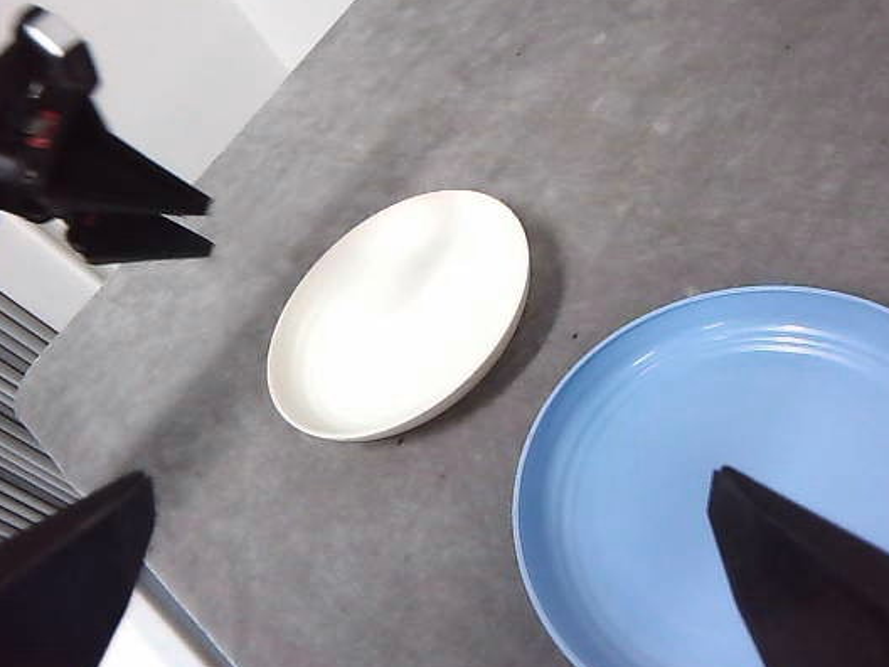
Q: Nearest to the fingers out of the blue plate at (788, 415) and the white plate at (401, 314)?
a. the blue plate
b. the white plate
A: a
